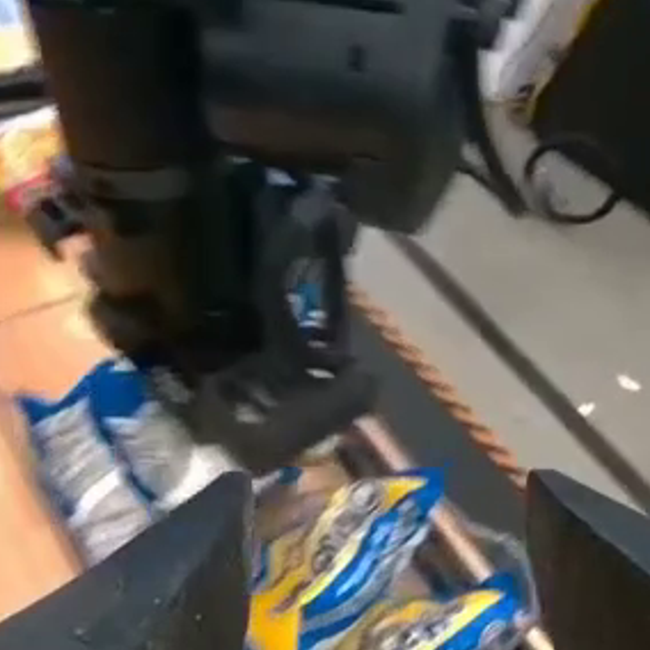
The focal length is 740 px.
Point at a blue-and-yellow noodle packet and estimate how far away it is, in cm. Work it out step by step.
Position in the image: (326, 571)
Opposite edges: (275, 538), (366, 606)
Apparent size = √((366 - 275)² + (606 - 538)²) = 114 px
Actual size ≈ 5.8 cm
Distance from the camera = focal length × actual size / apparent size = 740 × 5.8 / 114 = 37.6 cm
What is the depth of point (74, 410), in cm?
37.3
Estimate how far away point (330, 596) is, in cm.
36.2
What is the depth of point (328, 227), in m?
0.268
